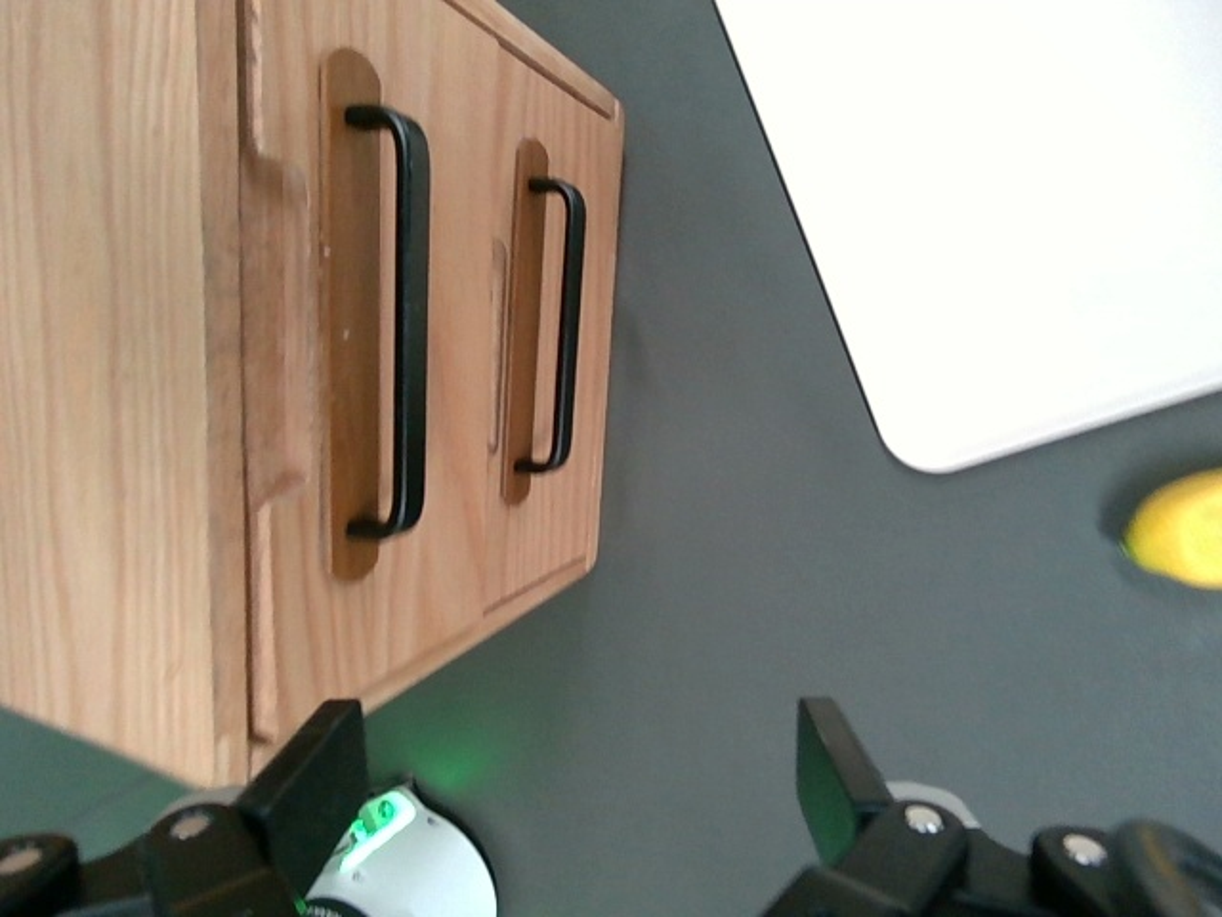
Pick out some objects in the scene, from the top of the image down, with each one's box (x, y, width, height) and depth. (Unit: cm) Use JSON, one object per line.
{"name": "wooden cabinet", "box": [0, 0, 622, 783], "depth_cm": 27.0}
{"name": "white board", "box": [716, 0, 506, 472], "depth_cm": 43.2}
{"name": "yellow lemon", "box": [1121, 468, 101, 122], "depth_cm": 39.8}

